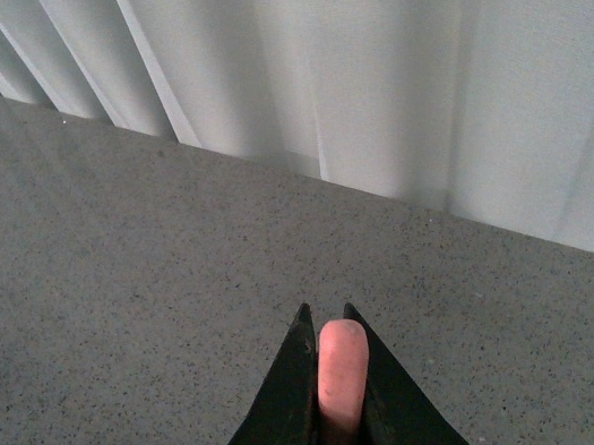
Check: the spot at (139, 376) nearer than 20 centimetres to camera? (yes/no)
No.
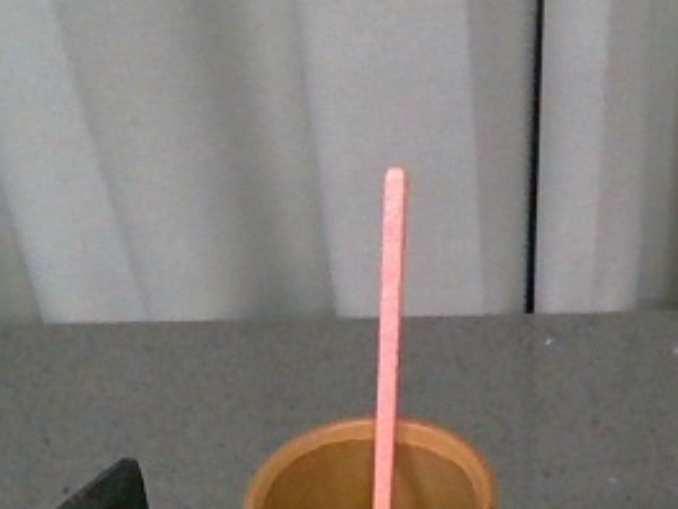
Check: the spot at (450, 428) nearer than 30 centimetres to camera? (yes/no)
No.
